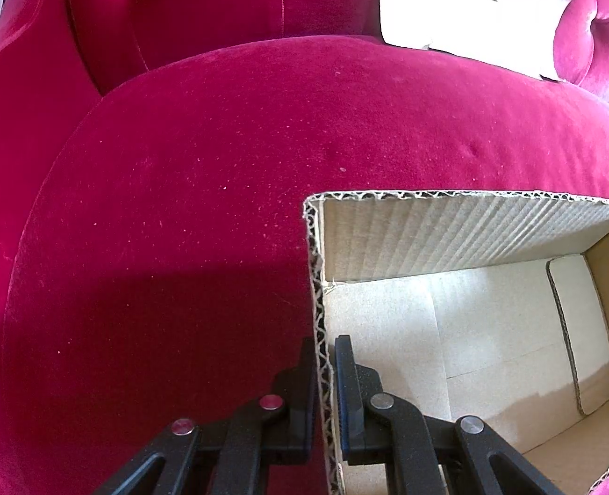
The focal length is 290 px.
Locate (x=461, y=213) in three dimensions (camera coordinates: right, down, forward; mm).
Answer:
(55, -13, 91)

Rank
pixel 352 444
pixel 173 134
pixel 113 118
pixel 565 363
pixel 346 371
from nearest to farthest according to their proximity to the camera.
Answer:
1. pixel 352 444
2. pixel 346 371
3. pixel 565 363
4. pixel 173 134
5. pixel 113 118

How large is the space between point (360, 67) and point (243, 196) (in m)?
0.172

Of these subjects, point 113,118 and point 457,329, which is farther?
point 113,118

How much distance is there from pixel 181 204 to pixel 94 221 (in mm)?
74

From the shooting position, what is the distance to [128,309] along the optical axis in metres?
0.134

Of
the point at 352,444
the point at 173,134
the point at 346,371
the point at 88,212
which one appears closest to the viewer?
the point at 352,444

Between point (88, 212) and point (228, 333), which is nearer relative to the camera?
point (228, 333)

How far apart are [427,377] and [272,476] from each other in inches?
3.38

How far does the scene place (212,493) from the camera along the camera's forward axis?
0.042 m

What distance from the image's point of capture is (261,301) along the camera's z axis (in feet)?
0.440

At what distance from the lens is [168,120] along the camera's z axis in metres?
0.205

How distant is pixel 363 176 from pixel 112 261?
0.161 meters

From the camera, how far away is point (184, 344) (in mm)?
126

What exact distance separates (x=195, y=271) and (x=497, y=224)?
143mm

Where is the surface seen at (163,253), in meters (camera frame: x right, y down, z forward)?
(-0.079, 0.002, 0.148)

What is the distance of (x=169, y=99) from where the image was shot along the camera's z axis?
8.72 inches

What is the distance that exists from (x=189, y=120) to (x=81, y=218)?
0.112 metres

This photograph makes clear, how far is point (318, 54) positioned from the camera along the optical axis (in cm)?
24.0

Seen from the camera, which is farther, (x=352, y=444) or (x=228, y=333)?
(x=228, y=333)

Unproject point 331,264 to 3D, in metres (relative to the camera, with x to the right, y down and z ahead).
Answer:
(0.011, 0.007, 0.121)

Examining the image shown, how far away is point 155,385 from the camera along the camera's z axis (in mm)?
116

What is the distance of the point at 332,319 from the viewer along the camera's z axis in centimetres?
13.0
